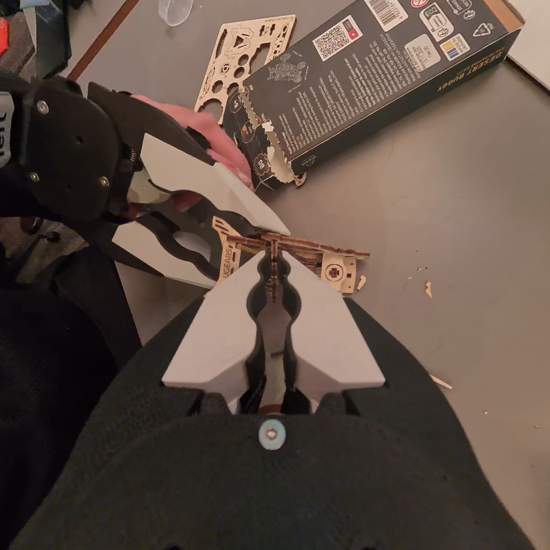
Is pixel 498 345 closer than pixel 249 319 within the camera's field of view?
No

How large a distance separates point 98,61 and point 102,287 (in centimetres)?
33.4

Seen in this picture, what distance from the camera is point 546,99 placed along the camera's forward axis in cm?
14.8

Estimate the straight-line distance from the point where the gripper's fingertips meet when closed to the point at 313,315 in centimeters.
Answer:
7.5

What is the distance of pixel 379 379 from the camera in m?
0.065

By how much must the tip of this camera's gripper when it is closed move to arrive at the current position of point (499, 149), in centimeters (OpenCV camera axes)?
(15.0, -6.9, 0.2)

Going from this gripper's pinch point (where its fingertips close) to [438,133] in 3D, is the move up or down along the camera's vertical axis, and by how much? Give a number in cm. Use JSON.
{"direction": "up", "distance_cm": 8.9}

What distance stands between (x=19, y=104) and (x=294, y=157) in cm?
16.1

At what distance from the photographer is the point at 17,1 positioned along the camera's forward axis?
1.183 meters

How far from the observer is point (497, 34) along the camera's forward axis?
141mm

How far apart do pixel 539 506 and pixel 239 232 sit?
0.267 metres

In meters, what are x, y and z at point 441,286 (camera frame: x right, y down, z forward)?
(0.115, 0.008, 0.159)

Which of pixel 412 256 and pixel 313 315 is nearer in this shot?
pixel 313 315

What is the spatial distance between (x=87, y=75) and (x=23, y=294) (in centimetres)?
32.8

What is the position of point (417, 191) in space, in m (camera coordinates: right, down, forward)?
(0.105, -0.061, 0.170)

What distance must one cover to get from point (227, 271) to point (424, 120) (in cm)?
18.4

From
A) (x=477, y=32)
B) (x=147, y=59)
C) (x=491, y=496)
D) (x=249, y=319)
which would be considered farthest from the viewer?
(x=147, y=59)

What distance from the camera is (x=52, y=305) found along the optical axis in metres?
0.267

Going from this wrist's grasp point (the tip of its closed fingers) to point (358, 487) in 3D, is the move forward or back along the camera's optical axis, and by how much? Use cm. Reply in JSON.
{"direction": "back", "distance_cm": 11.0}

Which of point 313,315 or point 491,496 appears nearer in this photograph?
point 491,496

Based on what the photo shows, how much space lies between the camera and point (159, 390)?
6.1cm

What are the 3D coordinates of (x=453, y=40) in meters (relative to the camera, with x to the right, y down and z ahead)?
(0.115, -0.151, 0.149)

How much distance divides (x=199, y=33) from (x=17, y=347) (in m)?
0.382

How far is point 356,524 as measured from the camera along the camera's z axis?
0.126 ft

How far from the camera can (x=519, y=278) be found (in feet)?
0.474

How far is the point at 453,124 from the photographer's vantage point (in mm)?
166

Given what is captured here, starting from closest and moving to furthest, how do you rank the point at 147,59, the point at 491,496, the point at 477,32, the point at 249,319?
the point at 491,496, the point at 249,319, the point at 477,32, the point at 147,59
